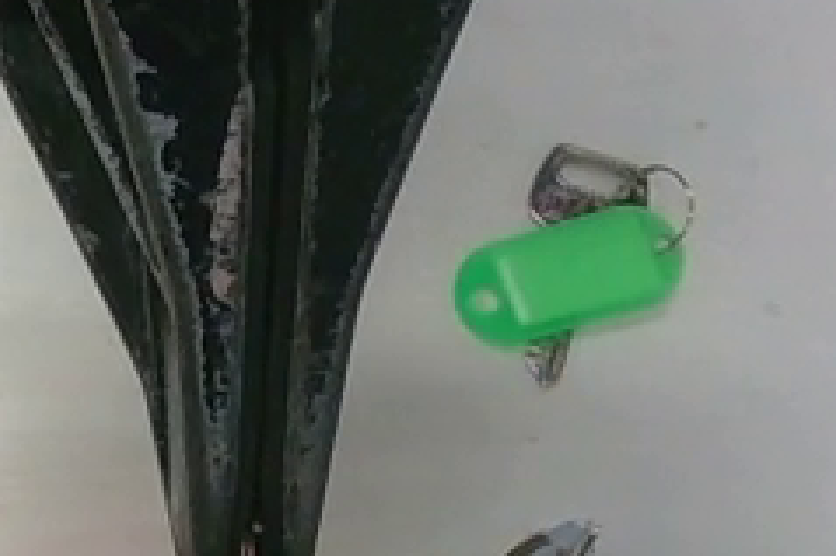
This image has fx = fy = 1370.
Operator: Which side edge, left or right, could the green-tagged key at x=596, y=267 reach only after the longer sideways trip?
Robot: left
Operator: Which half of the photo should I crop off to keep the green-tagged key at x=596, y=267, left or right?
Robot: left
